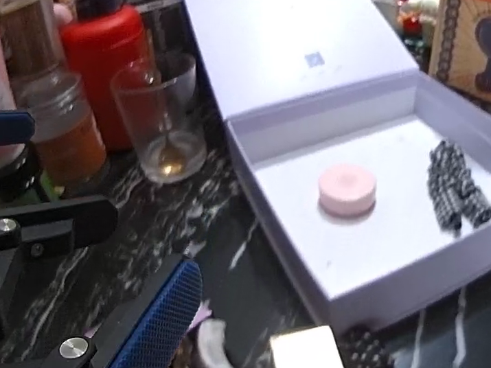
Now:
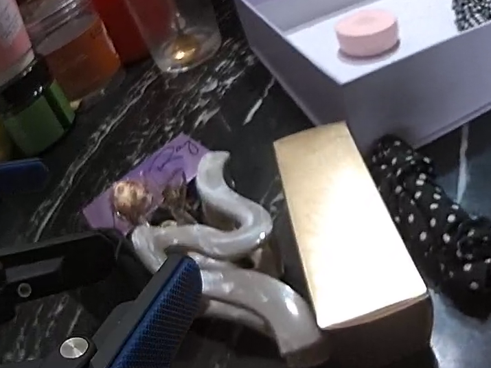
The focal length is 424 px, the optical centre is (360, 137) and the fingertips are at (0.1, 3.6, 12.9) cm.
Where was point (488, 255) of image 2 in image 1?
out of view
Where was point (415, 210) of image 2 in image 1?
out of view
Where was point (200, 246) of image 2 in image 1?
out of view
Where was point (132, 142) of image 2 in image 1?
[121, 258]
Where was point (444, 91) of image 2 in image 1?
[411, 286]
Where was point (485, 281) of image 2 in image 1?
out of view
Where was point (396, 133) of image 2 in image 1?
[366, 323]
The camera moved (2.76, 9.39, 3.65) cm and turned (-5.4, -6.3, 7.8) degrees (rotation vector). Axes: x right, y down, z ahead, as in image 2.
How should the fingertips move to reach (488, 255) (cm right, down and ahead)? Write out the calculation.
Match in image 1: out of view, so can't triangulate
Estimated depth ≈ 15.6 cm
Right of the camera ≈ 5.0 cm
Down from the camera ≈ 4.6 cm
From the fingertips = (right, down, depth) - fingertips = (5.0, 4.6, 15.6) - (0.1, 3.6, 12.9) = (4.9, 1.0, 2.7) cm
Would the fingertips close on that exact spot? no
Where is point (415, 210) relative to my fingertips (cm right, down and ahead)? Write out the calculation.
Match in image 1: out of view, so can't triangulate
Estimated depth ≈ 17.6 cm
Right of the camera = (x - centre x) * depth / focal length = (415 - 360) * 17.6 / 424 = 2.3 cm
Down from the camera = (y - centre y) * depth / focal length = (210 - 137) * 17.6 / 424 = 3.0 cm
From the fingertips = (right, down, depth) - fingertips = (2.3, 3.0, 17.6) - (0.1, 3.6, 12.9) = (2.2, -0.6, 4.7) cm
Would the fingertips close on that exact spot? no
